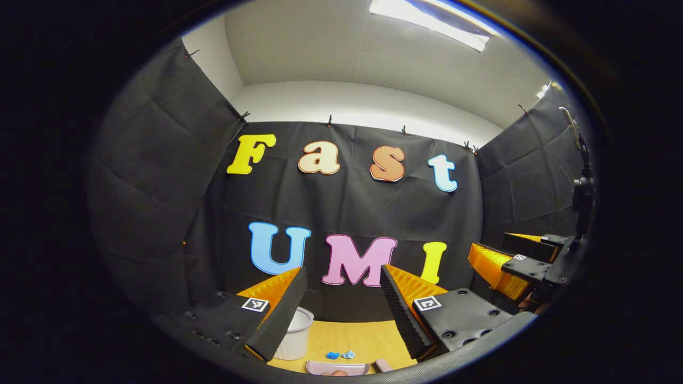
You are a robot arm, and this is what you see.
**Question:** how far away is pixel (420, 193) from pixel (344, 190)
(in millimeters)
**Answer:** approx. 371 millimeters

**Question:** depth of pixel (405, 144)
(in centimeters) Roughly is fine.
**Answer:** approx. 87 centimeters

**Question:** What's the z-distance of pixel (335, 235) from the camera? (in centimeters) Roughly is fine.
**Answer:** approx. 72 centimeters

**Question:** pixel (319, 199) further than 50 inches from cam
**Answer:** no

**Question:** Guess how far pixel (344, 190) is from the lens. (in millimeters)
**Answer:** approx. 785 millimeters

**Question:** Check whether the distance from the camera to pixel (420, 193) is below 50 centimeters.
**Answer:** no

